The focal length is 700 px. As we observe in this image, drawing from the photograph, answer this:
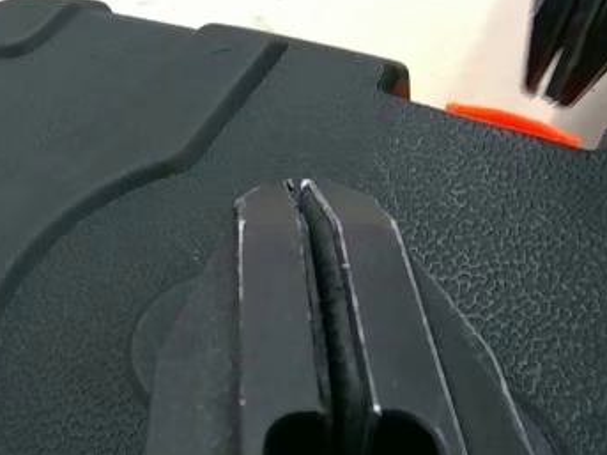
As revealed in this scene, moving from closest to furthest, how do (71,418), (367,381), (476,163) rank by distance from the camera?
(367,381), (71,418), (476,163)

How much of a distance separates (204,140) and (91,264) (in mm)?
38

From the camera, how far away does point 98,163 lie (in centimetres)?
15.4

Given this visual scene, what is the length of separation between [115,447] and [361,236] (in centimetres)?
6.4

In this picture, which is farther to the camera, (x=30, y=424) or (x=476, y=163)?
(x=476, y=163)

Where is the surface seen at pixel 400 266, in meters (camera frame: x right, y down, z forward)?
(0.010, 0.004, 0.071)

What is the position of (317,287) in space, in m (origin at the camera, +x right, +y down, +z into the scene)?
(0.001, 0.006, 0.071)

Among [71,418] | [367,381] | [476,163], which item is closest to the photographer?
[367,381]

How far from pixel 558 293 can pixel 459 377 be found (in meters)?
0.07

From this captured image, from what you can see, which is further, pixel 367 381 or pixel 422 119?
pixel 422 119

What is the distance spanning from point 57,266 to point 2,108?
0.184ft

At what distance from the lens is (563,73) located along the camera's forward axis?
171 mm

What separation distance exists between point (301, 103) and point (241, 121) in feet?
0.05

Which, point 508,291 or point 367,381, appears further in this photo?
point 508,291

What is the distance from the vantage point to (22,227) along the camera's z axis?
142 millimetres

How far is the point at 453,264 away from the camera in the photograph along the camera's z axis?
129mm

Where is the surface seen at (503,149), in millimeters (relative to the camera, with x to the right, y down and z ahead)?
(41, -16, 145)

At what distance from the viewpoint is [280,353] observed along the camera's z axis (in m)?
0.06

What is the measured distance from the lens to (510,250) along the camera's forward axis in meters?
0.13

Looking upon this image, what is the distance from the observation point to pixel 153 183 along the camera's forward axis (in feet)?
0.50

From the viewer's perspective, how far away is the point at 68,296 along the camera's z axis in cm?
13.4

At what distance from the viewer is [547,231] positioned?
0.13 meters
